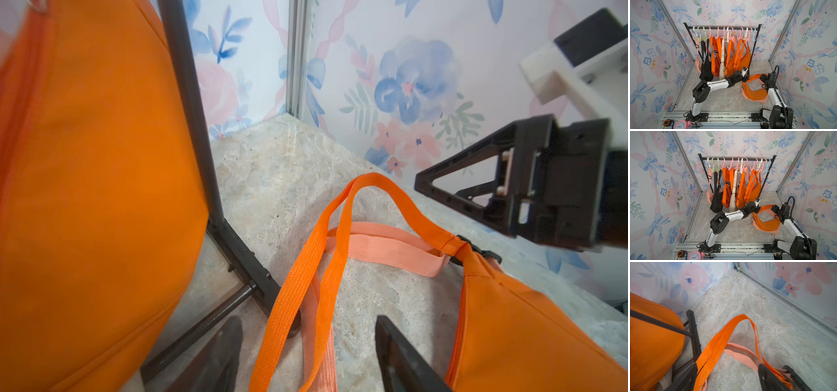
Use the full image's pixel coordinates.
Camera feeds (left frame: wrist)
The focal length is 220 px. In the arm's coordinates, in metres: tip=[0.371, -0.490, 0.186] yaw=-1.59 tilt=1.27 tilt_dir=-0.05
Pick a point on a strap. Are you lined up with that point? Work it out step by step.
Strap: pixel (298, 288)
Going straight down, the gripper lands at: (291, 389)
Gap right in the image ≈ 0.002 m
Gap up in the image ≈ 0.073 m
Image right, in the arm's axes = (cos(yaw), sin(yaw)) = (cos(-1.59), sin(-1.59)) = (-0.019, -1.000)
Image up, in the arm's axes = (-sin(yaw), cos(yaw)) = (1.000, -0.019)
Move = gap right × image right + gap up × image up = 0.002 × (-0.019, -1.000) + 0.073 × (1.000, -0.019) = (0.073, -0.003) m
Target = tip + move = (0.371, -0.490) + (0.073, -0.003) = (0.444, -0.493) m
Length of the move = √(0.073² + (-0.003)²) = 0.073 m
Lined up (within 0.02 m)? 0.073 ≥ 0.02, so no
